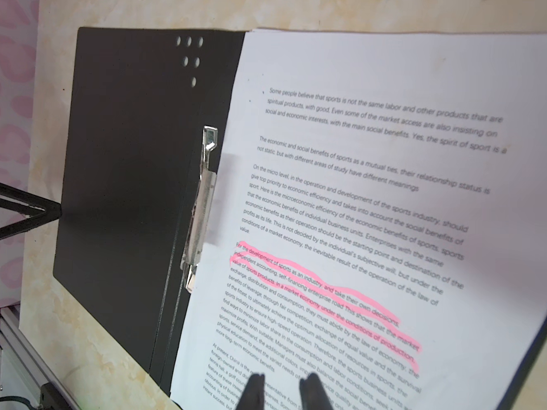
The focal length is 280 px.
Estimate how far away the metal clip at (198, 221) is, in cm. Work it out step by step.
Physical size ≈ 13.3 cm
Opposite edges: (187, 290), (214, 127)
Size in the image = √((214 − 187)² + (290 − 127)²) = 165 px
Distance from the camera = focal length × physical size ÷ size in the image = 280 × 13.3 ÷ 165 = 22.6 cm
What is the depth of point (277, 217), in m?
0.197
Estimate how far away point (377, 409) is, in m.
0.165
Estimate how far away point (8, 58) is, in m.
0.445
